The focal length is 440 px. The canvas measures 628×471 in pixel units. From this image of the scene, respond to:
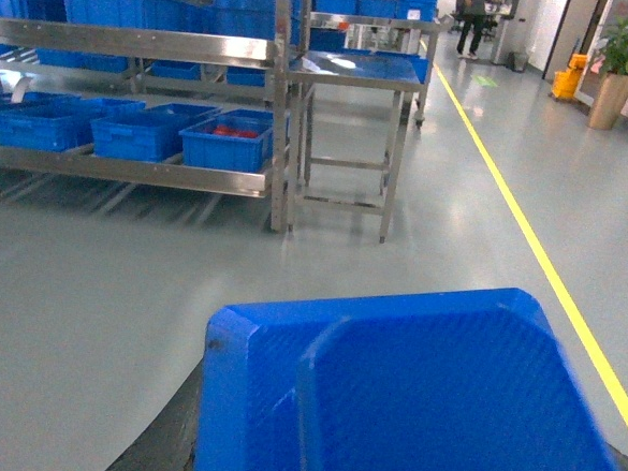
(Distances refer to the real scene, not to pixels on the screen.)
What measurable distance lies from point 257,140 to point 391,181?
2.092 ft

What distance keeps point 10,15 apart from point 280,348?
2.183 metres

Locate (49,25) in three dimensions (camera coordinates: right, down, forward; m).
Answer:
(-1.021, -0.816, 1.676)

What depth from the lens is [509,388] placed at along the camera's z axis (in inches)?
2.45

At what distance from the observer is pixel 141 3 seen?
5.455 ft

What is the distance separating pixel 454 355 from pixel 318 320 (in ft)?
0.071

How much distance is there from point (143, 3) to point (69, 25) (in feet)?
0.977

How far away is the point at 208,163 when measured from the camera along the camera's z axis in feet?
6.343

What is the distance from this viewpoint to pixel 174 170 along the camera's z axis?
1929 mm

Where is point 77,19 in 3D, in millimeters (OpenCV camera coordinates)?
(-938, -860, 1722)

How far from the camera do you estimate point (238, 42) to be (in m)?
1.653

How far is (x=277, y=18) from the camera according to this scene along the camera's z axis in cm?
167.9

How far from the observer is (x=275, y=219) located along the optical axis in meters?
2.154

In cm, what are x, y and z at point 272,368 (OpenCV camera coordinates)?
(-0.7, 2.2, 7.1)

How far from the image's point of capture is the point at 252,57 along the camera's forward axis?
1676 millimetres

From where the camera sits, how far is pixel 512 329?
0.065 metres

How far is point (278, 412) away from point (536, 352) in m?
0.040
